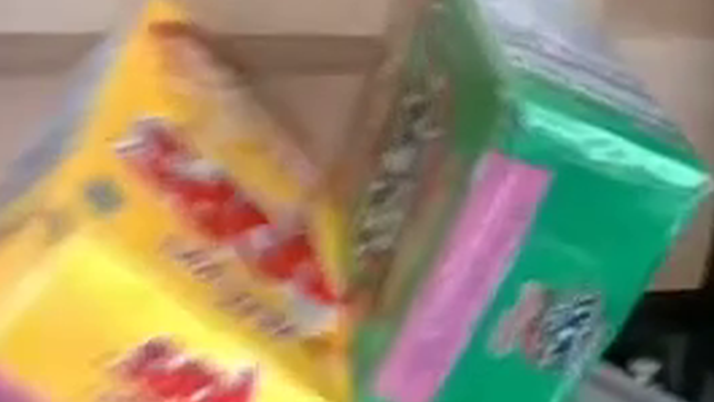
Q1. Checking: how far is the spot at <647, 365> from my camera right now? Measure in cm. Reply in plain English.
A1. The range from the camera to the spot at <647, 365> is 31.0 centimeters.

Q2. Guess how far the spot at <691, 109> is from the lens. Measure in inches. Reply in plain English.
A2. The spot at <691, 109> sits 10.7 inches from the camera.

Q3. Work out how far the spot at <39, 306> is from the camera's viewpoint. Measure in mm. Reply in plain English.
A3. Looking through the camera, the spot at <39, 306> is about 152 millimeters away.

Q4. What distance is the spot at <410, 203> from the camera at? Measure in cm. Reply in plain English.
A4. From the lens, the spot at <410, 203> is about 18.0 centimeters away.

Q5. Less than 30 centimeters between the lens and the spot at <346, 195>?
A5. yes

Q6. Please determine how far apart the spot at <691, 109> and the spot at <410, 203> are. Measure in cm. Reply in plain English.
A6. From the spot at <691, 109> to the spot at <410, 203> it is 13.6 centimeters.

